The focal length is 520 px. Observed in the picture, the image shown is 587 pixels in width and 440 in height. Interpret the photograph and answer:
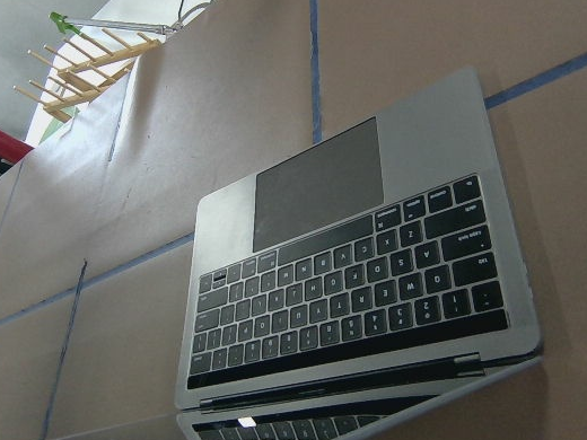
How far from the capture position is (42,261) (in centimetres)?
80.2

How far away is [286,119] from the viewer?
1.735ft

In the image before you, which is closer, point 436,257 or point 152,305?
point 436,257

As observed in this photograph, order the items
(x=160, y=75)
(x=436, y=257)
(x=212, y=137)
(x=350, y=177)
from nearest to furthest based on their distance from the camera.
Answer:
(x=436, y=257), (x=350, y=177), (x=212, y=137), (x=160, y=75)

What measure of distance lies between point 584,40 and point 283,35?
0.336 m

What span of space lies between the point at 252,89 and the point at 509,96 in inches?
12.24

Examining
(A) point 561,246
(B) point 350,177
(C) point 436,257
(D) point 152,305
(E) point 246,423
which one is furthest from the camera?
(D) point 152,305

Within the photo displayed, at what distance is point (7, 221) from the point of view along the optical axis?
1.007 m

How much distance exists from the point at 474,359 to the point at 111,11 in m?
1.518

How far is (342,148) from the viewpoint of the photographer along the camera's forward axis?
44.4 centimetres

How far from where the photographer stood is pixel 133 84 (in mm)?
851

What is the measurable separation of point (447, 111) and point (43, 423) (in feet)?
1.832

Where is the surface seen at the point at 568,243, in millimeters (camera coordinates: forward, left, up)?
(301, -155, -13)

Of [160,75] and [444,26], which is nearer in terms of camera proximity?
[444,26]

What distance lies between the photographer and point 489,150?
349 mm

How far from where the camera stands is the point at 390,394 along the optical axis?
12.96 inches

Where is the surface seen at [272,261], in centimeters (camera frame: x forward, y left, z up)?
(44.5, 1.8, -3.5)

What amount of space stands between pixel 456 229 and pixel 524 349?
86 mm

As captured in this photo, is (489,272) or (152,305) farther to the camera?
(152,305)

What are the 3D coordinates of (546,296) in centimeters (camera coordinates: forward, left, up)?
(29.7, -14.1, -4.2)

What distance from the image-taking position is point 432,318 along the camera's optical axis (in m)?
0.328

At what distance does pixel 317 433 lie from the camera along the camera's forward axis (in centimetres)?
34.5

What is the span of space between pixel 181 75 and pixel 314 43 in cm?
26.5
